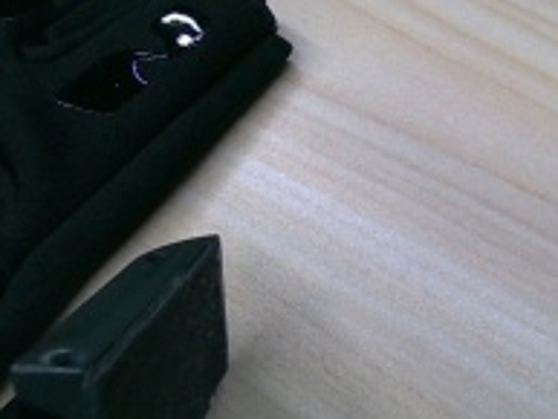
- Tell me how far into the scene the spot at pixel (131, 218) sits, measured from the camera. (in cm) Reply in plain English.
- In this image, the depth of the spot at pixel (131, 218) is roughly 12.6 centimeters.
- How far is the spot at pixel (498, 33) from where the picture was taken (cm)? Reply in plain English.
- The distance from the camera to the spot at pixel (498, 33) is 13.5 centimeters.
- Could you tell me how far apart the spot at pixel (284, 336) and the spot at pixel (131, 218) really are (cm)? Reply in plain English.
- The 3D distance between the spot at pixel (284, 336) and the spot at pixel (131, 218) comes to 3.8 centimeters.
- I'd like the distance from the camera to the spot at pixel (128, 59). (in cm) Reply in plain English.
- The camera sees the spot at pixel (128, 59) at a depth of 13.7 centimeters.
- Report the depth value at the spot at pixel (417, 232). (in cm) Reply in plain English.
- The distance from the camera to the spot at pixel (417, 232) is 11.4 centimeters.
